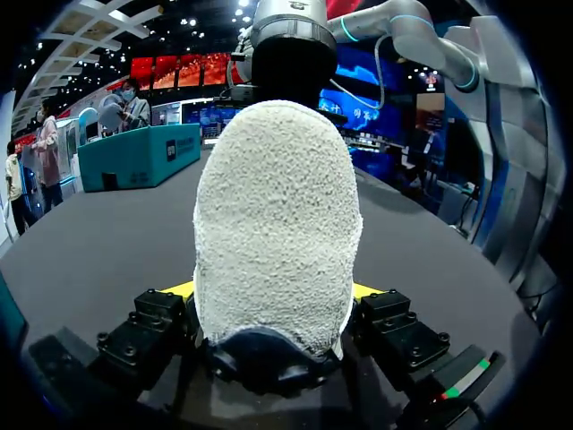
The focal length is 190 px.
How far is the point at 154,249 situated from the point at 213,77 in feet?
17.811

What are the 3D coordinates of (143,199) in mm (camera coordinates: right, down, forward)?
(-270, -30, 303)

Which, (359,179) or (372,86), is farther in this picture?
(372,86)

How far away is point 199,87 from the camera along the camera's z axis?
154.70 inches

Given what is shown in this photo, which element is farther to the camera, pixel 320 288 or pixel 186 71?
pixel 186 71

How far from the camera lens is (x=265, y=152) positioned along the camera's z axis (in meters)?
0.054

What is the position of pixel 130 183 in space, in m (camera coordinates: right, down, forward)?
(-0.362, -0.075, 0.347)

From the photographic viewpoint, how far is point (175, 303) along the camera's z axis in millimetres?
64

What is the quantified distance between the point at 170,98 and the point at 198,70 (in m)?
1.096

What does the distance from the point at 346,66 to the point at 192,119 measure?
14.070ft

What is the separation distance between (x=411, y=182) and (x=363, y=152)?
1463 mm

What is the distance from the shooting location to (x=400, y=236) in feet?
0.752

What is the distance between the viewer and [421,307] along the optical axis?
11.9cm

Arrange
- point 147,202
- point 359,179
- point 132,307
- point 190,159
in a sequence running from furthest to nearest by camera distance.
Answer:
point 190,159 → point 359,179 → point 147,202 → point 132,307

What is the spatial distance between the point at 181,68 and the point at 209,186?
5.771m

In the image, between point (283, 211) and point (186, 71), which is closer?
point (283, 211)

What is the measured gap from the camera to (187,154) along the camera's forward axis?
547 millimetres

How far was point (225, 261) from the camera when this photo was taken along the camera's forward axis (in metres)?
0.056

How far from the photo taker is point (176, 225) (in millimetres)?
229

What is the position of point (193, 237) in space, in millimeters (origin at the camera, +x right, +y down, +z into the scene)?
(-102, 27, 206)

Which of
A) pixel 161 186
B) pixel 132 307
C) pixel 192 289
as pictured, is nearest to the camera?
pixel 192 289

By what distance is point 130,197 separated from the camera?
1.013ft
